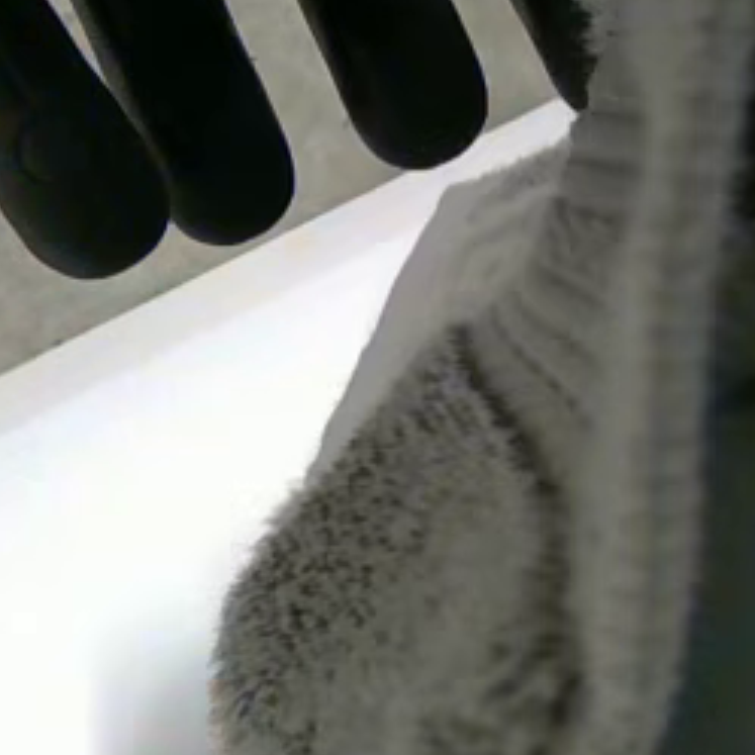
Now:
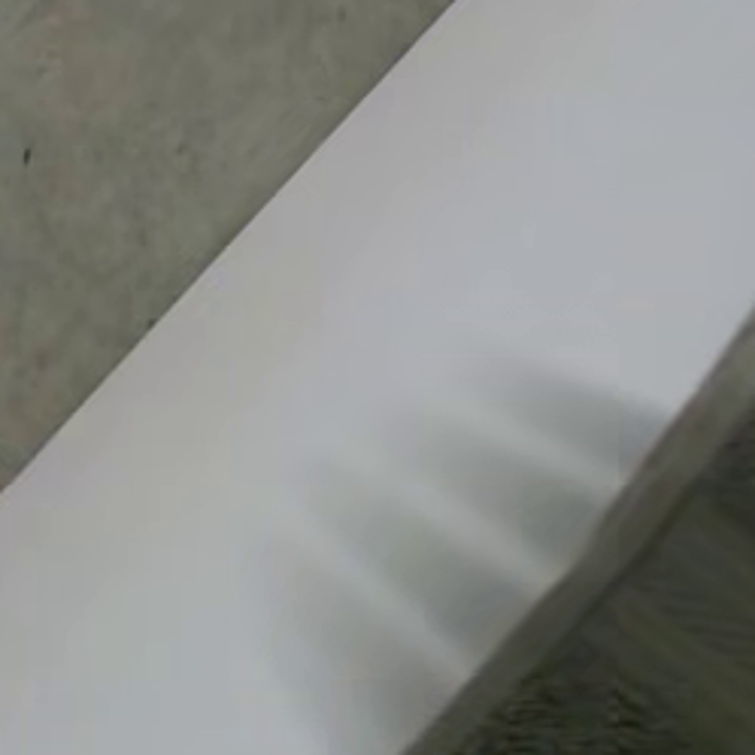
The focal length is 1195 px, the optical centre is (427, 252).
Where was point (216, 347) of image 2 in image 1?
[74, 374]
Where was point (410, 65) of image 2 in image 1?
[389, 188]
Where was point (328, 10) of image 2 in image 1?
[333, 113]
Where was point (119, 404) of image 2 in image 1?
out of view
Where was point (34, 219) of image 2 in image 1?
out of view
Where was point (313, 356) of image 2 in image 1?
[113, 400]
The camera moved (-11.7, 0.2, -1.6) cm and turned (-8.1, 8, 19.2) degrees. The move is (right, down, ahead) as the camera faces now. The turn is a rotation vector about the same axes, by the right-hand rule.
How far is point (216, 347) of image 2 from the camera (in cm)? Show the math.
Match in image 1: (74, 374)
Lens distortion: small
Corrected for the turn = (74, 374) rotated by (8.1, -8, -19.2) degrees = (-73, 351)
Disparity in x = -73 - 216 = -289 px
Pixels from centre = -73 - 427 = -500 px
Depth = (focal length * move right - pixels from centre * move ahead) / disparity = (1195 * (-11.7) - (-500) * (-1.6)) / (-289) = (-13981.5 - 800) / (-289) = -14781.5 / (-289) = 51.1 cm
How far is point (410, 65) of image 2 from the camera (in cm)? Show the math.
Match in image 1: (389, 188)
Lens distortion: small
Corrected for the turn = (389, 188) rotated by (8.1, -8, -19.2) degrees = (173, 62)
Disparity in x = 173 - 410 = -237 px
Pixels from centre = 173 - 427 = -254 px
Depth = (focal length * move right - pixels from centre * move ahead) / disparity = (1195 * (-11.7) - (-254) * (-1.6)) / (-237) = (-13981.5 - 406.4) / (-237) = -14387.9 / (-237) = 60.7 cm
